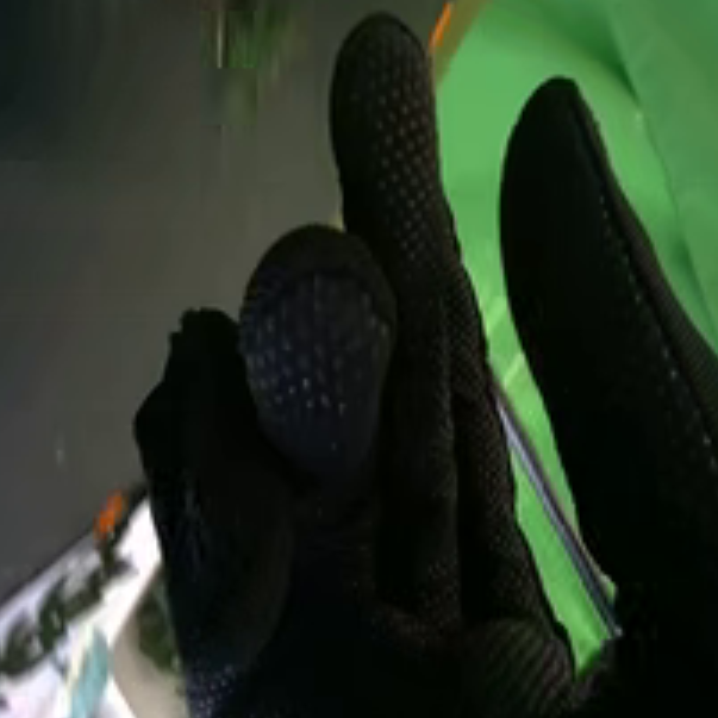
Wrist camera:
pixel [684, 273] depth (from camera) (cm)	112.5
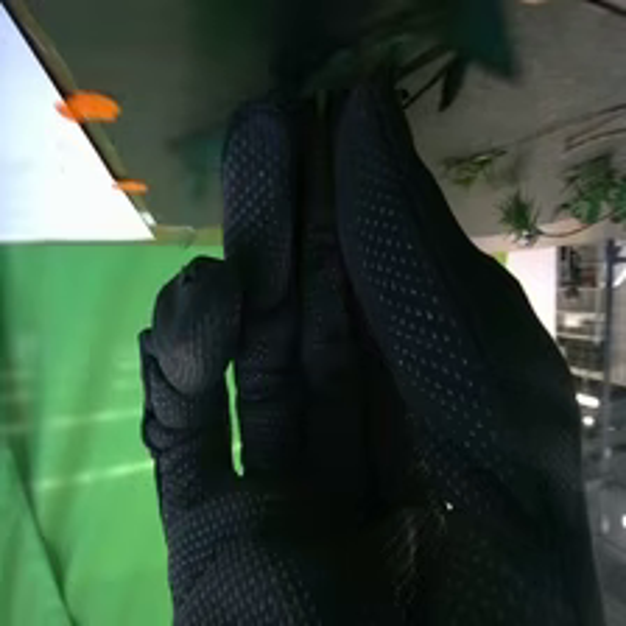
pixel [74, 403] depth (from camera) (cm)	106.3
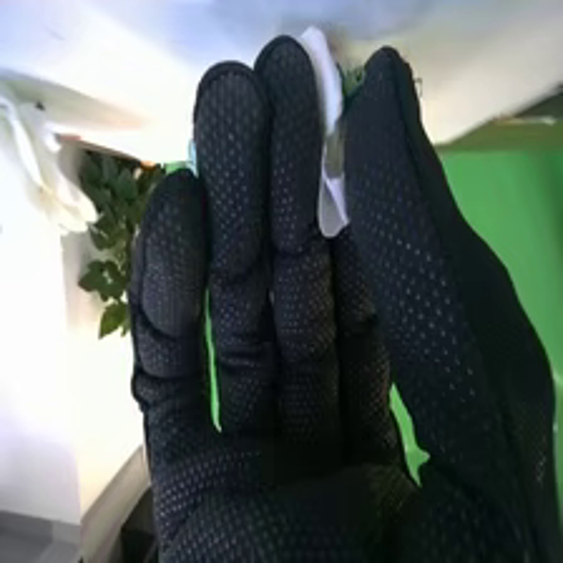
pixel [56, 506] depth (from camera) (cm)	269.0
